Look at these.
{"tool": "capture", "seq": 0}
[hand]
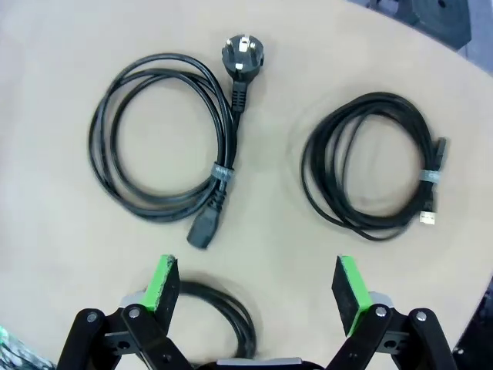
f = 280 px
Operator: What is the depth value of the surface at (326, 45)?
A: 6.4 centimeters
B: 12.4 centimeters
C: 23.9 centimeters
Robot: C: 23.9 centimeters
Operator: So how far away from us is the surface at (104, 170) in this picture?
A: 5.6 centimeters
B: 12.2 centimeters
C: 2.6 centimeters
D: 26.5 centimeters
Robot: D: 26.5 centimeters
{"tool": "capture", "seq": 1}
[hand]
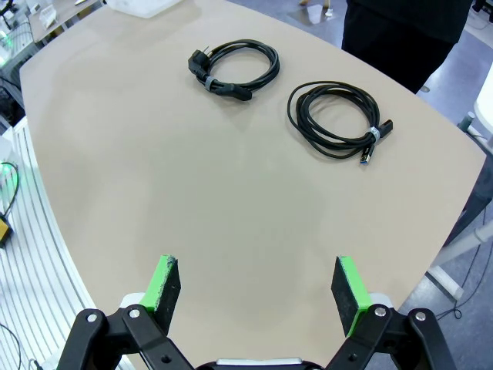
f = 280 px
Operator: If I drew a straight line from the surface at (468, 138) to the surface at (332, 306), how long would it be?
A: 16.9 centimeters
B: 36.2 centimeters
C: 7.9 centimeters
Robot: B: 36.2 centimeters
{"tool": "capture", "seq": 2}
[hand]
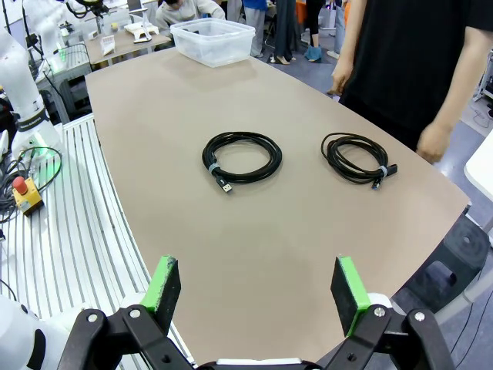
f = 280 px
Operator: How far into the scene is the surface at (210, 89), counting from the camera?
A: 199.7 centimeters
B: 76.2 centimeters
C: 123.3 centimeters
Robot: B: 76.2 centimeters
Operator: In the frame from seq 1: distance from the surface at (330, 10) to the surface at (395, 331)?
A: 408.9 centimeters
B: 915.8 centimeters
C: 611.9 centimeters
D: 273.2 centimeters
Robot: D: 273.2 centimeters
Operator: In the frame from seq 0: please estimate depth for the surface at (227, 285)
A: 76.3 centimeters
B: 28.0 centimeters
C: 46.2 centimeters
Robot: B: 28.0 centimeters
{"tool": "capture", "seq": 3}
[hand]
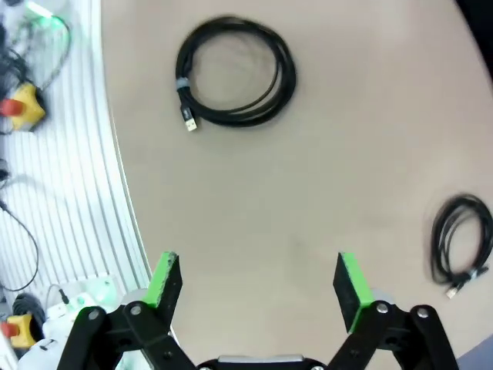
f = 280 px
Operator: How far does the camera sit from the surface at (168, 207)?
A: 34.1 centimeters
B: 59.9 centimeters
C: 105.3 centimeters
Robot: A: 34.1 centimeters
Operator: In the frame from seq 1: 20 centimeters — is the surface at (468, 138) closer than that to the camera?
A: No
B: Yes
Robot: A: No
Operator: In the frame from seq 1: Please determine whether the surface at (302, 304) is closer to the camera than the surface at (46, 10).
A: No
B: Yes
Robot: B: Yes
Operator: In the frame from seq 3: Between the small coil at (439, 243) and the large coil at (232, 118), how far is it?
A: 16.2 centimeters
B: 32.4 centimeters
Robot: B: 32.4 centimeters
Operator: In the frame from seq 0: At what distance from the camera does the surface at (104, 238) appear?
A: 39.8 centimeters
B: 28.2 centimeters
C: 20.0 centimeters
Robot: B: 28.2 centimeters
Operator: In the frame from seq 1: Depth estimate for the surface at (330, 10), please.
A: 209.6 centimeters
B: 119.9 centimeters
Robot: A: 209.6 centimeters
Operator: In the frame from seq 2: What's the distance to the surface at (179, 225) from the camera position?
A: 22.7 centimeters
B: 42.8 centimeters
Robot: B: 42.8 centimeters
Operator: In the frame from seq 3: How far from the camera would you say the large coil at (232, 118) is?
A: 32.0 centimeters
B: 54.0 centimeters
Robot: A: 32.0 centimeters
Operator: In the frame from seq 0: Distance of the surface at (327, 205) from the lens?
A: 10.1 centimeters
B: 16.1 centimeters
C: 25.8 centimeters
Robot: C: 25.8 centimeters
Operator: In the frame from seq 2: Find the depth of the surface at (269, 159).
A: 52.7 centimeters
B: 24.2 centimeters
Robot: A: 52.7 centimeters
